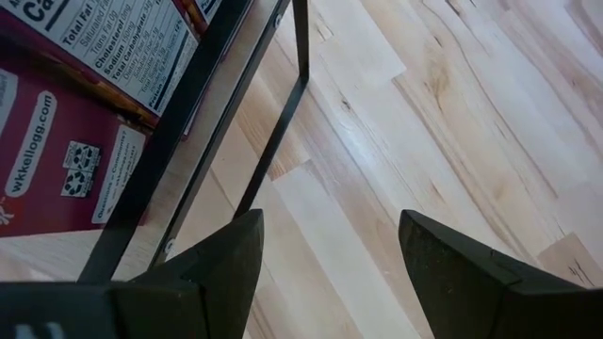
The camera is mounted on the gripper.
The gap between the jaw tips and the magenta box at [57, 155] is about 89mm.
